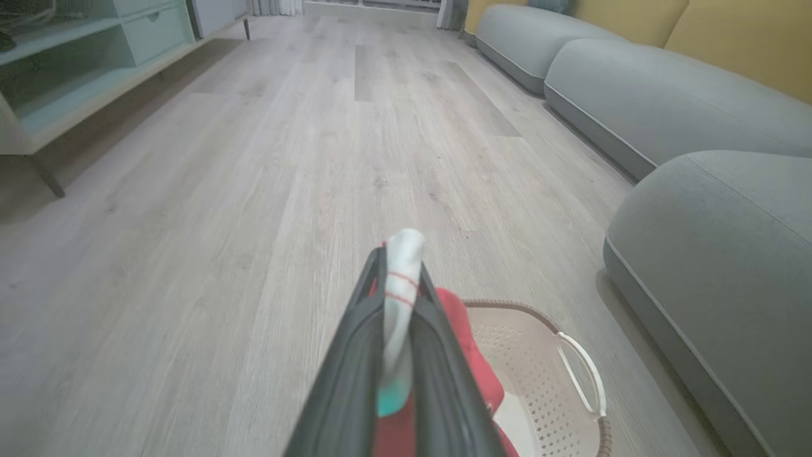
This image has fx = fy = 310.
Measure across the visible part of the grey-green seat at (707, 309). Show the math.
Physical size ≈ 45.3 cm
Edge pixels: (707, 151), (707, 417)
Size in pixels = 417 - 151 = 266 px
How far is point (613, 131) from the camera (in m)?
1.204
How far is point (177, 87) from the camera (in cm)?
148.7
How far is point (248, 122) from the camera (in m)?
1.257
